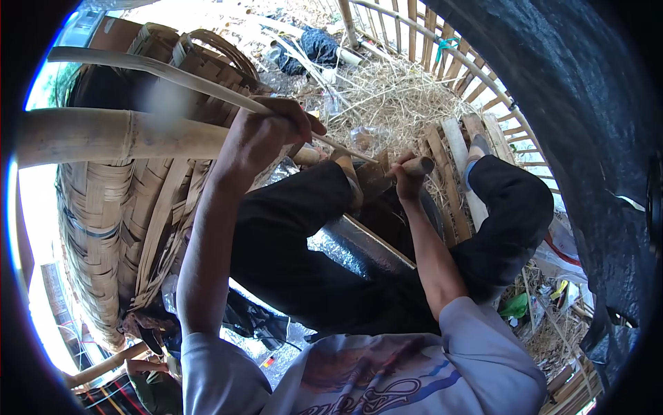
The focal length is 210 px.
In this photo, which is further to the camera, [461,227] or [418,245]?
[461,227]

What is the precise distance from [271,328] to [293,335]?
0.08 m

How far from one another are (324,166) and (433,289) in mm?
361

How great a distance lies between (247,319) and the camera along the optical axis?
0.64 m

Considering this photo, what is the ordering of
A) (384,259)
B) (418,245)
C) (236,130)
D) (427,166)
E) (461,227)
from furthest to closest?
(461,227), (384,259), (418,245), (427,166), (236,130)

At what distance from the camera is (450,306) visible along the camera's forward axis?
292 millimetres

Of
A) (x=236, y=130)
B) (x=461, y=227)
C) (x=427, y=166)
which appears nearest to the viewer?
(x=236, y=130)

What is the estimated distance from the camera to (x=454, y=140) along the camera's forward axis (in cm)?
71.1

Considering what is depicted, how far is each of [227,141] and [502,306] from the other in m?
1.45

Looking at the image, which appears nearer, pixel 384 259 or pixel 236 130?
pixel 236 130

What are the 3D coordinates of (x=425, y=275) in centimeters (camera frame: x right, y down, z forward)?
(16.9, 14.0, 37.7)

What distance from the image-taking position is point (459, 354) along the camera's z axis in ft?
0.69

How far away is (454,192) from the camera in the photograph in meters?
0.73

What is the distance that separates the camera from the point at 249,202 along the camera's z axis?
0.29 m

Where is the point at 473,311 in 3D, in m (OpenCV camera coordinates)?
(0.214, 0.172, 0.257)

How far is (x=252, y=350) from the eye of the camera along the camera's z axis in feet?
2.21

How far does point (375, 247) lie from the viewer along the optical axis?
544mm

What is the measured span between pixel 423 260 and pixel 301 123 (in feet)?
1.11

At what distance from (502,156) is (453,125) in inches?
10.35

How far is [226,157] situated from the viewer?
0.566 feet

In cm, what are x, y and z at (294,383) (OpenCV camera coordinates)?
(-6.2, 24.8, 20.9)

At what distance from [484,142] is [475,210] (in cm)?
26.7
